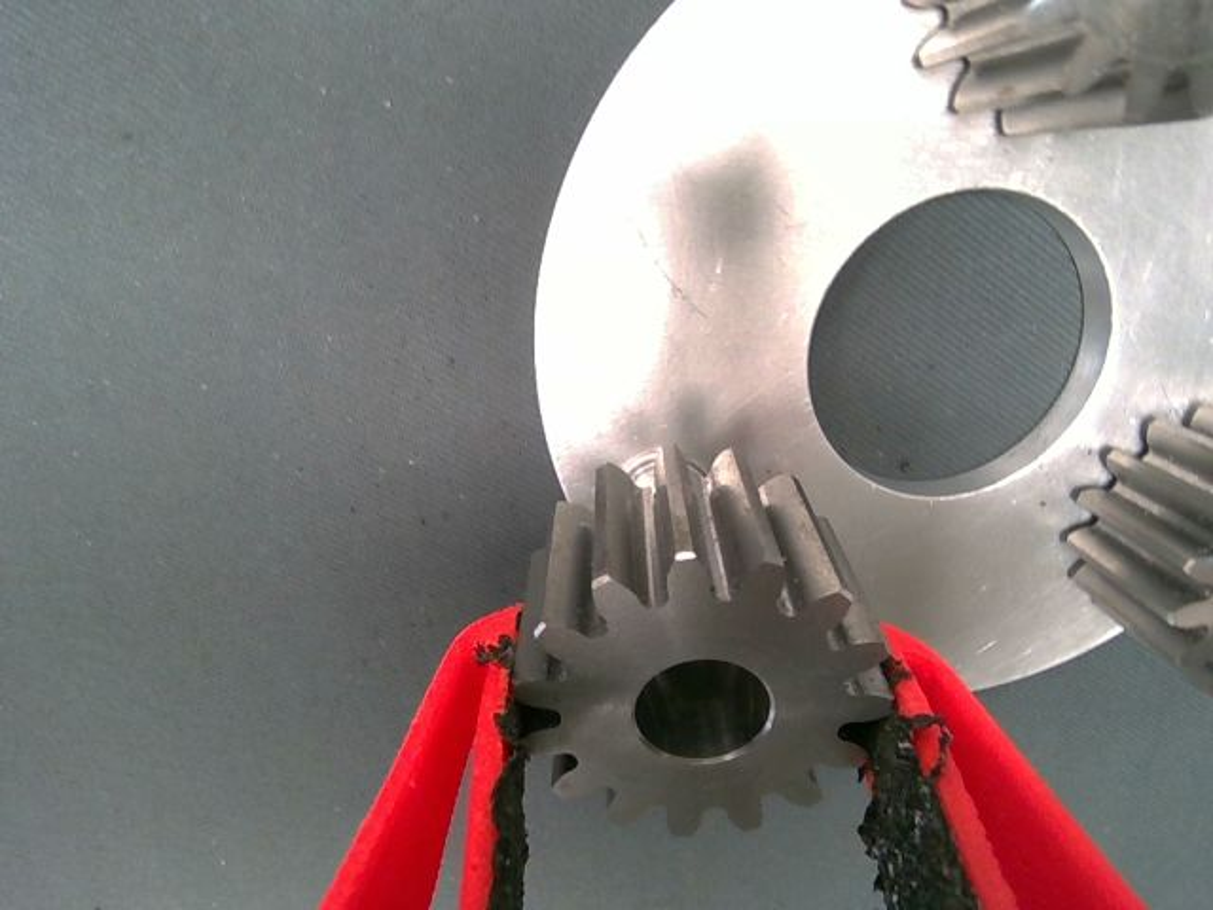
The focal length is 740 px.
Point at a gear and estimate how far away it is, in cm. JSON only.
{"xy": [702, 653], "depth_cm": 7.7}
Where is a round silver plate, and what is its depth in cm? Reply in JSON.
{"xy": [768, 131], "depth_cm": 10.8}
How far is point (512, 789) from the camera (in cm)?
7.1
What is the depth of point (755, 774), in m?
0.085
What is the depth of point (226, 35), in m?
0.105
